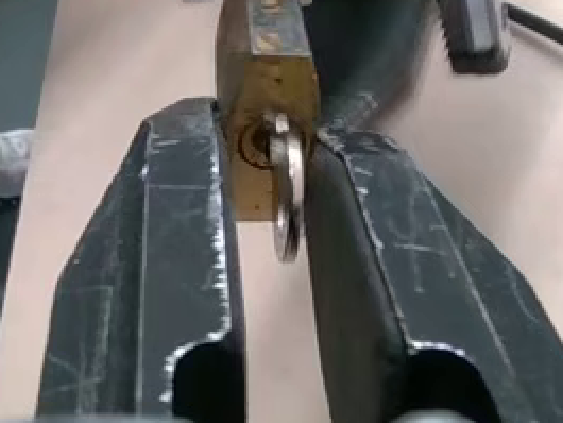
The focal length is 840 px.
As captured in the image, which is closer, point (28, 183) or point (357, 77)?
point (357, 77)

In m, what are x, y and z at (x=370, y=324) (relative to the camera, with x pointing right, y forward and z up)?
(0.007, 0.069, -0.009)

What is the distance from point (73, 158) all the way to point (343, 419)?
22.9cm

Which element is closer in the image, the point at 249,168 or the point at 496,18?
the point at 249,168

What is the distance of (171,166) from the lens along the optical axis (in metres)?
0.078

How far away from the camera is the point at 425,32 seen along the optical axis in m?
0.167

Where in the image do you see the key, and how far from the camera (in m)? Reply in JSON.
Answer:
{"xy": [289, 207], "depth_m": 0.094}

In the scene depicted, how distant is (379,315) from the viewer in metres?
0.067

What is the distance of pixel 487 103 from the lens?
0.979 feet

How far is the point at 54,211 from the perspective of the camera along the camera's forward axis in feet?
0.908

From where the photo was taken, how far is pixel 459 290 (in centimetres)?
6.9

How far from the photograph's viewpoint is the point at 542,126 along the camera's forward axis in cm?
29.1

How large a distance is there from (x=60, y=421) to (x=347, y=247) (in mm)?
32

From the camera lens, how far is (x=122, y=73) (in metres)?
0.313

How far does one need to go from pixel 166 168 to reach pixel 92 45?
0.856 ft

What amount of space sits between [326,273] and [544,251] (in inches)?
7.66

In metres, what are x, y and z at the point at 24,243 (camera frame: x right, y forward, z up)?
(-0.084, 0.271, -0.010)

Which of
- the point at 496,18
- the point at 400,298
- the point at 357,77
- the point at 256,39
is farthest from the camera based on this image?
the point at 496,18
